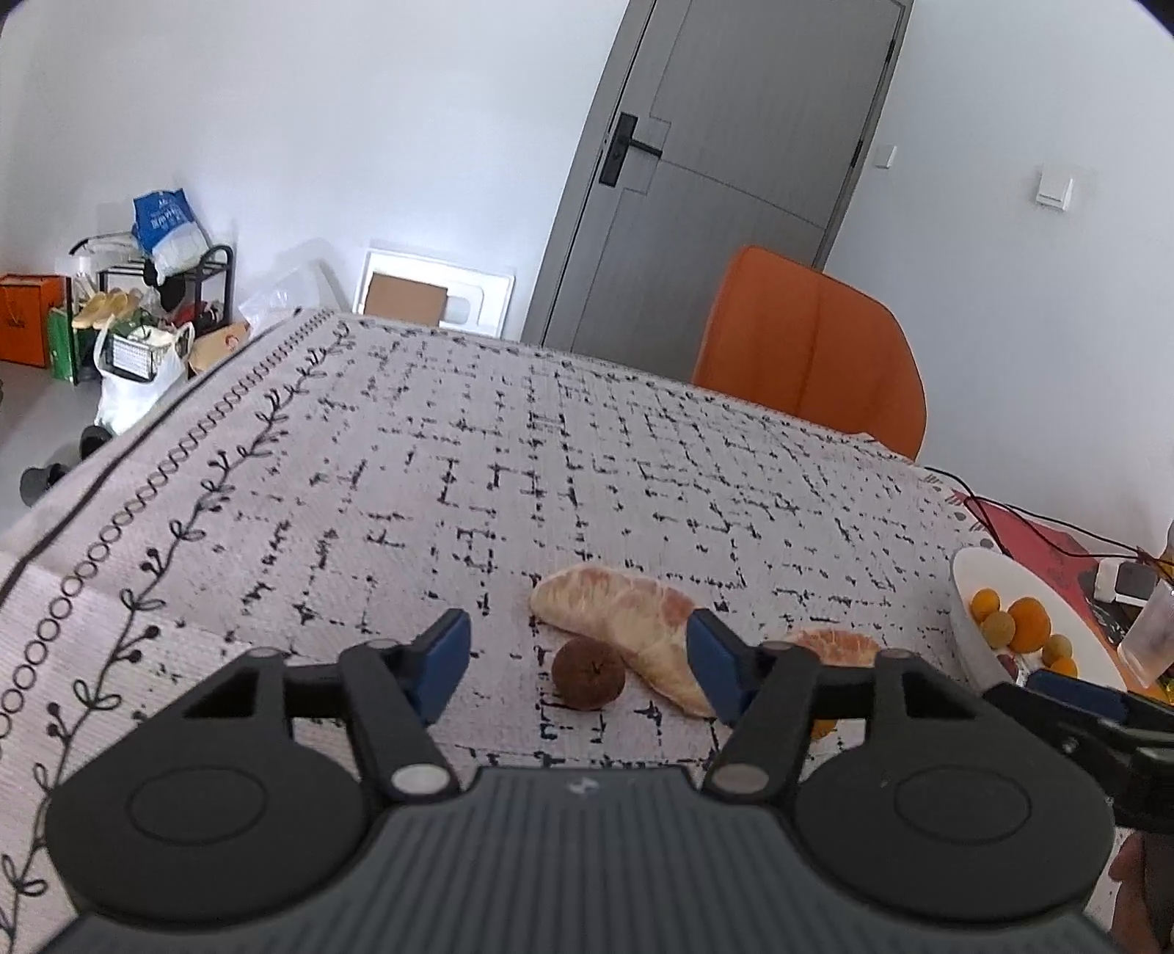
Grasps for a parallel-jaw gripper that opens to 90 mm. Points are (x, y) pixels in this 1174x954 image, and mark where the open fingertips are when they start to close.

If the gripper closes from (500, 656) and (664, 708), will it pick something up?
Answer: Yes

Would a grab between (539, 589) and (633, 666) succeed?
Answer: No

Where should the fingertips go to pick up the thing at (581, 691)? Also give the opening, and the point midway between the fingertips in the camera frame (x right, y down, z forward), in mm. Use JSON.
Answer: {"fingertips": [[521, 644], [649, 717]], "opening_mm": 52, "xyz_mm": [0, 67, 183]}

